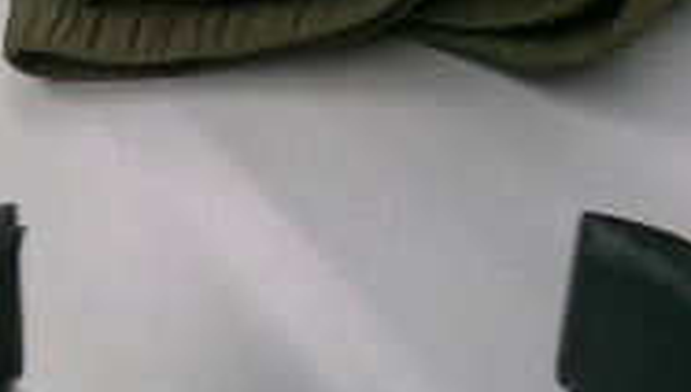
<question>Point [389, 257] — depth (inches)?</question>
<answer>6.6 inches</answer>
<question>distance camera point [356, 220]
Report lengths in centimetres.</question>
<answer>17.3 centimetres</answer>
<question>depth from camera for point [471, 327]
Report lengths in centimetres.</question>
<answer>15.6 centimetres</answer>
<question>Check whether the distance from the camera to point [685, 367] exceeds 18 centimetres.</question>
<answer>no</answer>
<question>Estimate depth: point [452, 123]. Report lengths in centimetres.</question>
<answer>18.5 centimetres</answer>
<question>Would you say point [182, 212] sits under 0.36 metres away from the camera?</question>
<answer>yes</answer>
